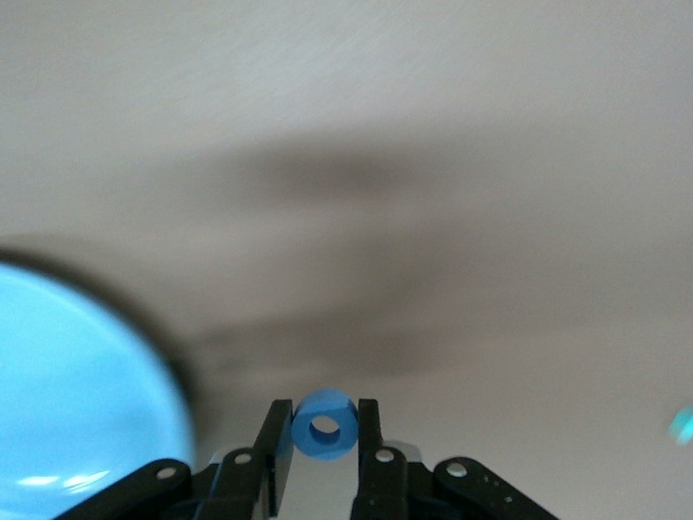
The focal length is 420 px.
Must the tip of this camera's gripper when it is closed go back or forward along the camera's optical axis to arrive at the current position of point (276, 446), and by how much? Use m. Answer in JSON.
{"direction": "back", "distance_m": 0.035}

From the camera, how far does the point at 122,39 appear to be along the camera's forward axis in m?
0.175

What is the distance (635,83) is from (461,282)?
12.1cm

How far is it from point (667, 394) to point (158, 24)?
1.103ft

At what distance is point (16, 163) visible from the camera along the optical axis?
7.45 inches

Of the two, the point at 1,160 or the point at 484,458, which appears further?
the point at 484,458

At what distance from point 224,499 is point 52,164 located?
0.578 feet

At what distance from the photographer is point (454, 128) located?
0.639 feet

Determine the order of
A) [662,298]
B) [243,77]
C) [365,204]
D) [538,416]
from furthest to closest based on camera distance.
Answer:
[538,416] > [662,298] > [365,204] > [243,77]

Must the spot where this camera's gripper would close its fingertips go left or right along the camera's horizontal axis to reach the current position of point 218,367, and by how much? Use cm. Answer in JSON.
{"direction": "left", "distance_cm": 6.2}

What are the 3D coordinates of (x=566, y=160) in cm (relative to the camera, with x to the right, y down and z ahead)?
(10.5, -5.0, 20.2)

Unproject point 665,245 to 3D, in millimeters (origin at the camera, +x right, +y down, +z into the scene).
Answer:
(167, -10, 220)

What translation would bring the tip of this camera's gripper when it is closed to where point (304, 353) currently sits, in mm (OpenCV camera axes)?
(-14, -14, 66)

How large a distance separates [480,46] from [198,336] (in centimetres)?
19.6

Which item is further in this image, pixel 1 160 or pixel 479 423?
pixel 479 423

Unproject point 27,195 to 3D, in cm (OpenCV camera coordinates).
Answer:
(-15.0, -3.2, 19.4)

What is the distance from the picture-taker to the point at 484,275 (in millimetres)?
220

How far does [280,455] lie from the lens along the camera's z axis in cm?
13.8

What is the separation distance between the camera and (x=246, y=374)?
232 millimetres

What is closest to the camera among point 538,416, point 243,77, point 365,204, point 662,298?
point 243,77

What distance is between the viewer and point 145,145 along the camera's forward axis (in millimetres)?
190

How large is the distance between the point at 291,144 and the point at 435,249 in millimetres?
88

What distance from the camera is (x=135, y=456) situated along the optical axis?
23.4cm

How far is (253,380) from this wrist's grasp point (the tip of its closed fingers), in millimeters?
82

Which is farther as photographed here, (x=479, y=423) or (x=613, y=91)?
(x=479, y=423)

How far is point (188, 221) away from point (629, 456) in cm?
30.2

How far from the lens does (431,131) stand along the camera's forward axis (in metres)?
0.195
